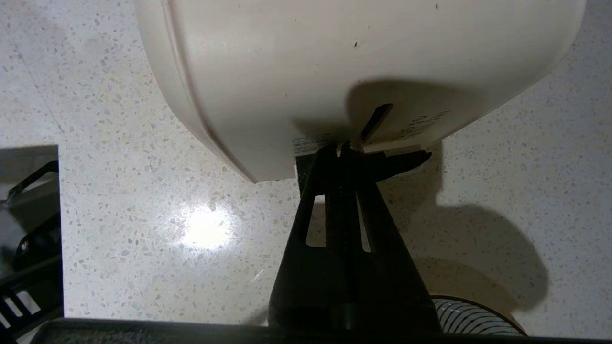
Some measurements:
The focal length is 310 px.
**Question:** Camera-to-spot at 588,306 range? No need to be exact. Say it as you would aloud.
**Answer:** nine inches

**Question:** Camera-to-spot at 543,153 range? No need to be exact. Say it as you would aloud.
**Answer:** ten inches

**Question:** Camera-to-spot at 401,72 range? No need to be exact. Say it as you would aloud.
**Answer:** three inches

